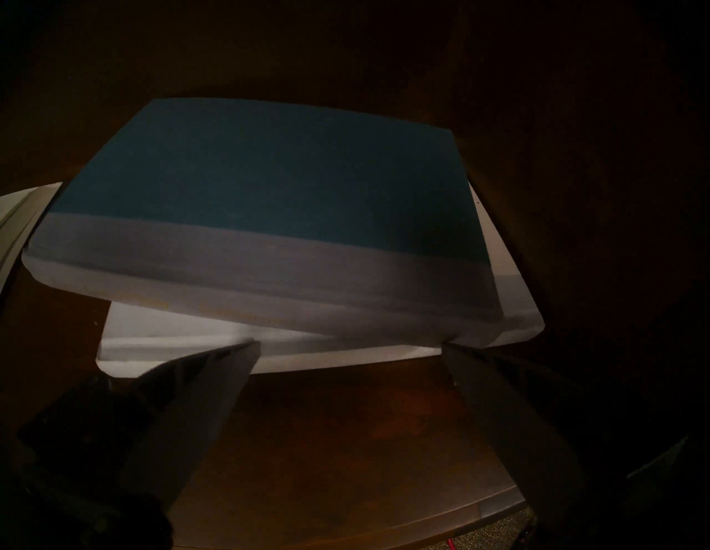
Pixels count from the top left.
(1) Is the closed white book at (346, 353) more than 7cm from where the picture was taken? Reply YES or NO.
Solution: YES
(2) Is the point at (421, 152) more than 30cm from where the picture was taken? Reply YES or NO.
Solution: NO
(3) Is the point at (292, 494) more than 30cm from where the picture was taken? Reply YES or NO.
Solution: NO
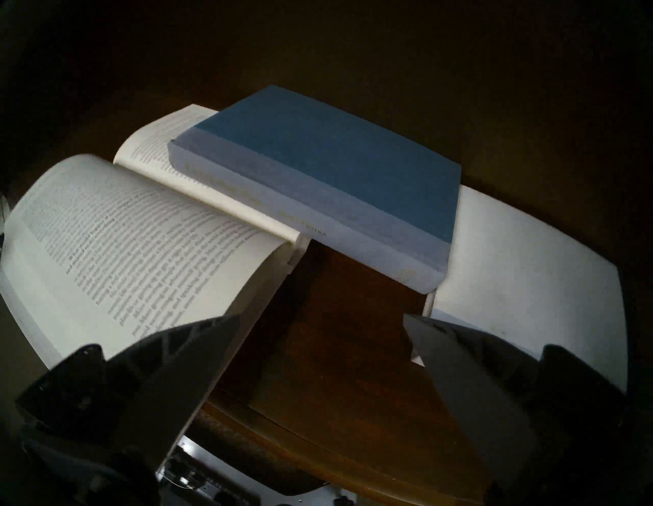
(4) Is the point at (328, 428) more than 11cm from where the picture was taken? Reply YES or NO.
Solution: YES
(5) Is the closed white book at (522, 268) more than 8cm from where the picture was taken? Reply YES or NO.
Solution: YES
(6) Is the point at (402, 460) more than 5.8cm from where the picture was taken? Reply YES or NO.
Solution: YES
